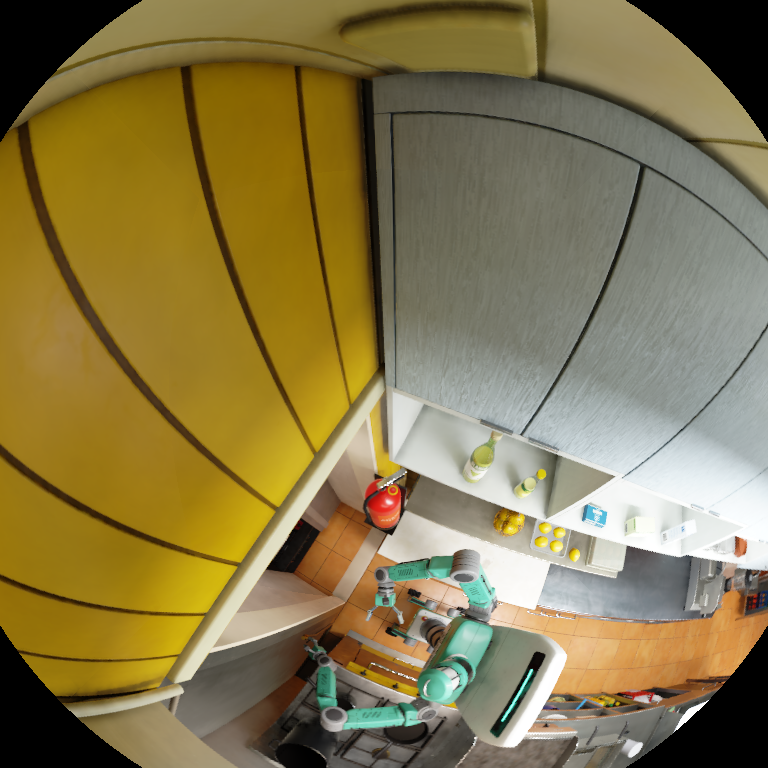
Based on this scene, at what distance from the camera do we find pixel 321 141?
9.22 inches

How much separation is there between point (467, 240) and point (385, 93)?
240 millimetres

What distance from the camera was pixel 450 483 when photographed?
91.0 centimetres

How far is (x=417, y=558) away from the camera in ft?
4.092

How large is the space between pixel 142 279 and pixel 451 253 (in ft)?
1.215

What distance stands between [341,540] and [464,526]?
1.445 m

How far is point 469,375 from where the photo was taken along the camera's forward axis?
1.664 feet

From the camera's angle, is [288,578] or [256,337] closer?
[256,337]

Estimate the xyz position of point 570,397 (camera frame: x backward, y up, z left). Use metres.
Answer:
(-0.414, -0.024, -0.337)

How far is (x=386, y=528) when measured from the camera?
3.600 ft

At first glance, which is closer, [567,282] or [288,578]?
[567,282]

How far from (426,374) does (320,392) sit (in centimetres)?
22.5

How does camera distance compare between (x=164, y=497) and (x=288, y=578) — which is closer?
(x=164, y=497)

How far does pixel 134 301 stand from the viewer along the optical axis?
144 mm

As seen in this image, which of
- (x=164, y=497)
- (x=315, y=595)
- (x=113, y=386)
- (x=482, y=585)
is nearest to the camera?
(x=113, y=386)

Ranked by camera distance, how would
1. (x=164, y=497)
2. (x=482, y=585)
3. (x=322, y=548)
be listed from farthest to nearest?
(x=322, y=548), (x=482, y=585), (x=164, y=497)

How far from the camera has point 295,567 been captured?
192.3cm

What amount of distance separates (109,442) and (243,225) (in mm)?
238

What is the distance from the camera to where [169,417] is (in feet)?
0.698

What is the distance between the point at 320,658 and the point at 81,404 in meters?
1.431

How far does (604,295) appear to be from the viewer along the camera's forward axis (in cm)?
27.1

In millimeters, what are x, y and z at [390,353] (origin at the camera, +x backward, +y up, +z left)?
(-573, 64, -14)

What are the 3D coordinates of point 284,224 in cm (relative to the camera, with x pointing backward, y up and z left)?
(-25.7, 17.9, 11.2)
